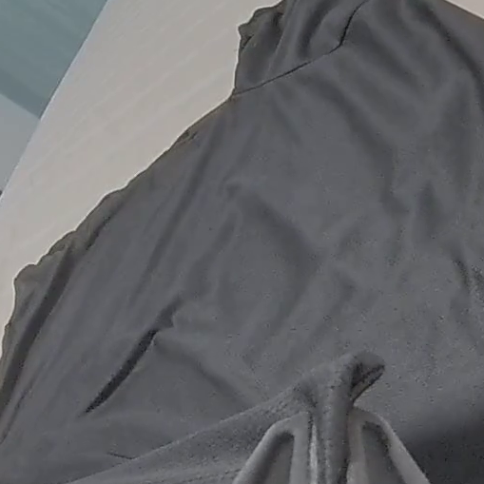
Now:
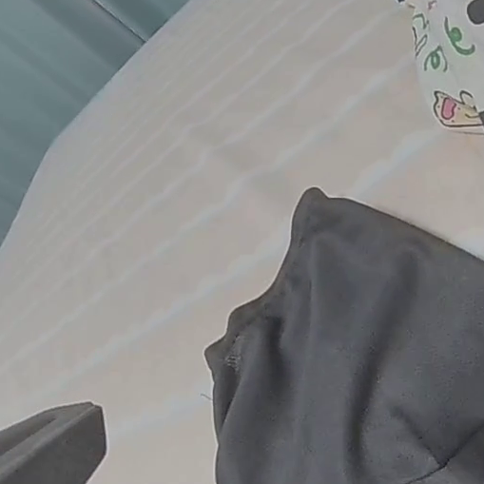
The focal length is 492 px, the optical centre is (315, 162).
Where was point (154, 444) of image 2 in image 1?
[201, 95]
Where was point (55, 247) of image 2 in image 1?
[130, 38]
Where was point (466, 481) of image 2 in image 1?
[348, 44]
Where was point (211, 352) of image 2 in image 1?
[242, 28]
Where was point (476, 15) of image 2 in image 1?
out of view
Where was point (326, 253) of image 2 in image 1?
out of view
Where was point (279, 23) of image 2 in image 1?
out of view
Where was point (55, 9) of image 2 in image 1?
out of view
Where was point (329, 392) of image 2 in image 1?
[298, 26]
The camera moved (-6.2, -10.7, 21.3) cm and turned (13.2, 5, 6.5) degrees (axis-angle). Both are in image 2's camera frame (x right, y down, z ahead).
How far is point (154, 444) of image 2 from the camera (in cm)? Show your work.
Match in image 1: (201, 95)
Lens distortion: too large to triangulate
Depth by eye ≈ 26.0 cm
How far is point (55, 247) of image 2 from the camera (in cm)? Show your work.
Match in image 1: (130, 38)
Lens distortion: too large to triangulate
Depth by eye ≈ 64.9 cm
